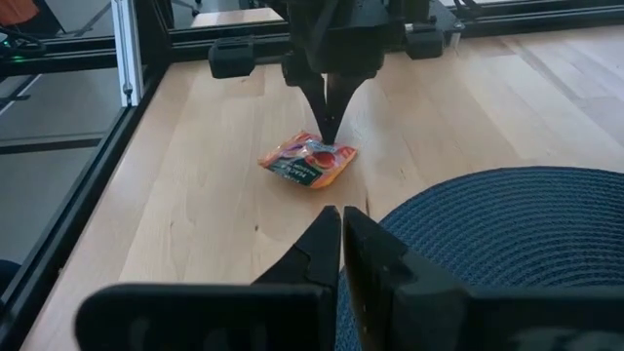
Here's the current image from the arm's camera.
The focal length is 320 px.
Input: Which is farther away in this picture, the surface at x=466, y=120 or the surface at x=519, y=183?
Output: the surface at x=466, y=120
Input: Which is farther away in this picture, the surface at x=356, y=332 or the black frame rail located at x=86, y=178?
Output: the black frame rail located at x=86, y=178
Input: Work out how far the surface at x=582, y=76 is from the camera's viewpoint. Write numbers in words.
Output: three hundred sixty-three millimetres
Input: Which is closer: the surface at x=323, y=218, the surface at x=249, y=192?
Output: the surface at x=323, y=218
